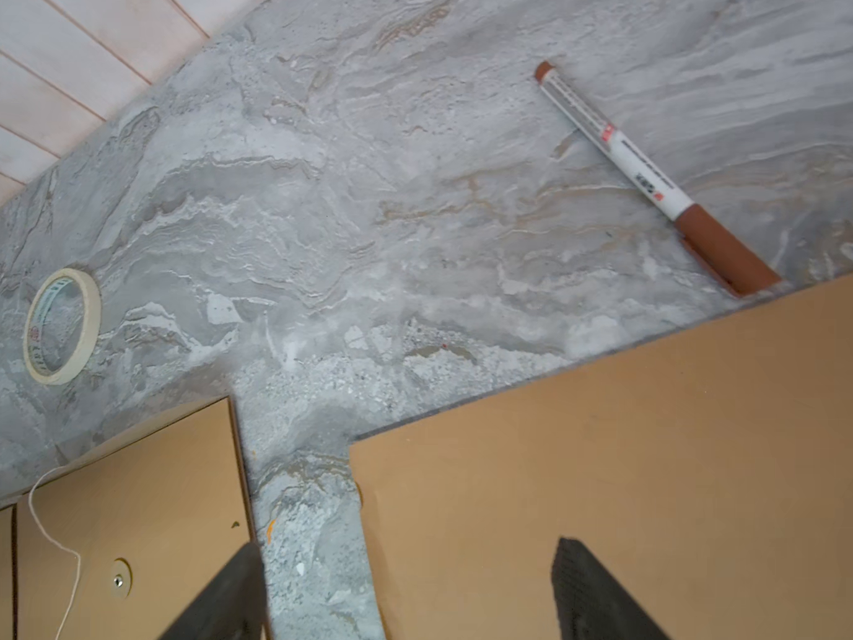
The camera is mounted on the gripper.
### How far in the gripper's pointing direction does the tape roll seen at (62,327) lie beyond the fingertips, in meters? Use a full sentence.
The along-axis distance from the fingertips to the tape roll seen at (62,327) works out to 0.265m.

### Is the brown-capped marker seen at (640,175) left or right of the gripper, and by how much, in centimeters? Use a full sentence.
The lateral move that lines the hand up with the brown-capped marker seen at (640,175) is 10.1cm to the right.

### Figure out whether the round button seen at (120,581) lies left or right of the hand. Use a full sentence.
To bring the tool in line with the round button seen at (120,581), nudge it left.

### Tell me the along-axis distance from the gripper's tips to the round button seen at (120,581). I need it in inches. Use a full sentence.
The round button seen at (120,581) lies ahead of the gripper tips, along the gripper axis, by 4.6in.

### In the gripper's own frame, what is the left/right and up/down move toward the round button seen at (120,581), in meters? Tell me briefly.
Go 0.202m to the left and 0.182m down.

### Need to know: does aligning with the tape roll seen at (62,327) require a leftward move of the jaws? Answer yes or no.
yes

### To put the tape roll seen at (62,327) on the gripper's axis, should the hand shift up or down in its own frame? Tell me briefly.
The gripper should go down.

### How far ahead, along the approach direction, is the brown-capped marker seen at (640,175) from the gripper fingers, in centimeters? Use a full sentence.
Looking down the gripper's axis, the fingertips are behind the brown-capped marker seen at (640,175) by 13.6cm.

